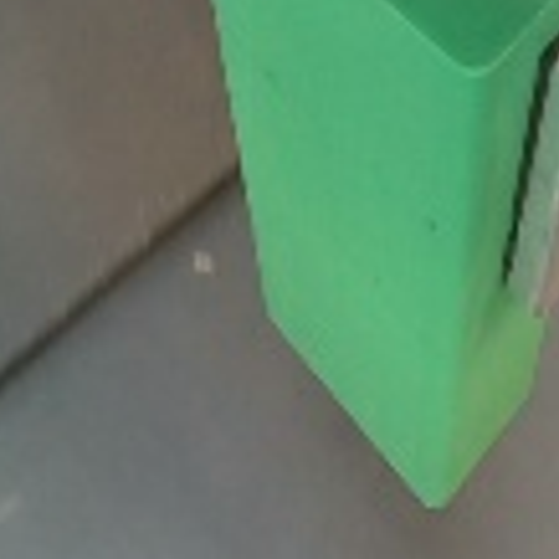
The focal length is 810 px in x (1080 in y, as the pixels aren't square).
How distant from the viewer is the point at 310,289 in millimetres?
188

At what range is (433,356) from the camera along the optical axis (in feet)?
0.51

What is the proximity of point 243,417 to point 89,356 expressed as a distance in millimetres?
56

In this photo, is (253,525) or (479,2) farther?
(253,525)

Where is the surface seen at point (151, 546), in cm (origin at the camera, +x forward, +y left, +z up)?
(24.9, 3.8, -6.1)

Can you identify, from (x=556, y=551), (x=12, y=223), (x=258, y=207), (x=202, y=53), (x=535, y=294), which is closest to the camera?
(x=535, y=294)

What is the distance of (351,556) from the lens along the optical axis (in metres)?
0.24

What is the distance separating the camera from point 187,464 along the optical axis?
0.851 feet

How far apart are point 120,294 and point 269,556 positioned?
9.1 centimetres

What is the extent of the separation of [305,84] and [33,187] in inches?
5.99

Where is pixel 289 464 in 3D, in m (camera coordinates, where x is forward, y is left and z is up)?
(0.257, -0.004, -0.044)

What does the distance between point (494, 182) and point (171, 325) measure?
6.93 inches

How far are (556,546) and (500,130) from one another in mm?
155

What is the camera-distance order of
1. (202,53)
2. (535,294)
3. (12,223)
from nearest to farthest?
(535,294), (12,223), (202,53)

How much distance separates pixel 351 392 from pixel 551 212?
3.38 inches

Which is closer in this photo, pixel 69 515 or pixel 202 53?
pixel 69 515

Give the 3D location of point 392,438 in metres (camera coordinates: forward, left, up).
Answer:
(0.194, -0.028, -0.029)

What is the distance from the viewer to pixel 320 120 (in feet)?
0.47

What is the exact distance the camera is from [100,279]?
28.2 cm

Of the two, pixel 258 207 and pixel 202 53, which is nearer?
pixel 258 207

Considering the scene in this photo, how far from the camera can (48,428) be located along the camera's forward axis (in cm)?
26.8

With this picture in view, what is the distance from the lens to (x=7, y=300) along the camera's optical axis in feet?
0.88

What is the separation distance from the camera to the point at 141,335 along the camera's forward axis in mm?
281
